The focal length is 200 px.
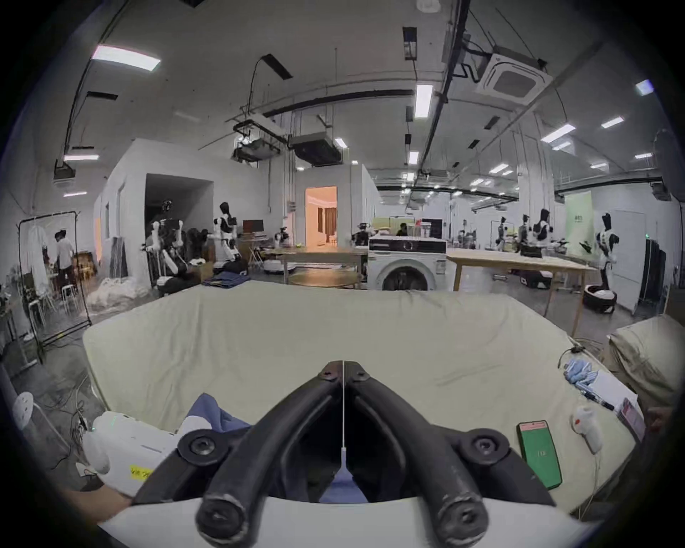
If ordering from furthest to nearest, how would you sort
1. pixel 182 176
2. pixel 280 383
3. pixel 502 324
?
pixel 182 176
pixel 502 324
pixel 280 383

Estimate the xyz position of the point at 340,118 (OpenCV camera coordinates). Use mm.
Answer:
(-69, -5594, 5915)

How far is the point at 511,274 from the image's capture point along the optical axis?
3.824m

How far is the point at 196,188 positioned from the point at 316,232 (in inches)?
166.72

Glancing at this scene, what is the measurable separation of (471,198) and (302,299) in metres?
8.481

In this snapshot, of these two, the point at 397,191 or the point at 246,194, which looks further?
the point at 397,191

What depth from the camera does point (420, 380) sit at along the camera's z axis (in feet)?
1.328

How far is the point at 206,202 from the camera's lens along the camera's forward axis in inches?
169.14

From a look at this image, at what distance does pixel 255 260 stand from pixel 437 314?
15.427 ft

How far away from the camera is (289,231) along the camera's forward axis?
6455 millimetres

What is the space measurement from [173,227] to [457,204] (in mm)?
8717

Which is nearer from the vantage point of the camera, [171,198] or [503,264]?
[503,264]

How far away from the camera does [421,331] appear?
2.079ft

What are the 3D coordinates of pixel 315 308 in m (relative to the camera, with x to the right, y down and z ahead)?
(-0.118, 0.150, 0.863)

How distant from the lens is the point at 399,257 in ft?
4.706

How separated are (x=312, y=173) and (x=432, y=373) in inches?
278.28

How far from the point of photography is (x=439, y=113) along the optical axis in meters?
3.188

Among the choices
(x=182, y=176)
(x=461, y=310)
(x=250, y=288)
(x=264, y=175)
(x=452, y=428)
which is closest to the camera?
(x=452, y=428)

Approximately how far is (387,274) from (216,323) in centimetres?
118.6

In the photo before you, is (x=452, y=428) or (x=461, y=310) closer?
(x=452, y=428)

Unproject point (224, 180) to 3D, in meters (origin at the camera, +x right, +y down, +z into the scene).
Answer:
(-3.183, -2.516, 4.494)

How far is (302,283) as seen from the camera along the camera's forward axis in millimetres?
1848

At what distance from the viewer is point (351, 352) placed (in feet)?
1.753
